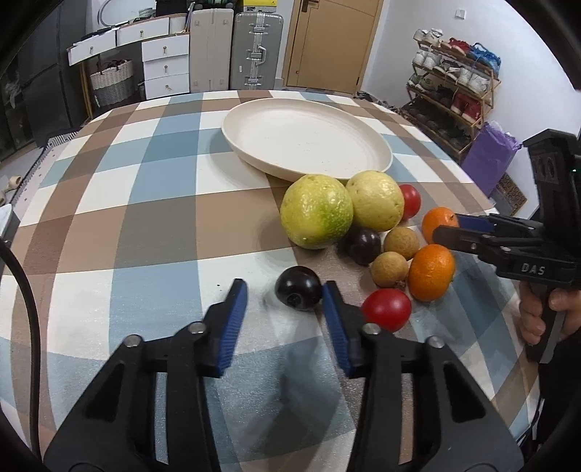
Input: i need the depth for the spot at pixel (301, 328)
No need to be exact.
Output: ~5in
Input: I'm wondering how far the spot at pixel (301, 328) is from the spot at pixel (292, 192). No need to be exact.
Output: ~3in
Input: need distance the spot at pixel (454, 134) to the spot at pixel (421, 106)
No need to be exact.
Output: ~16in
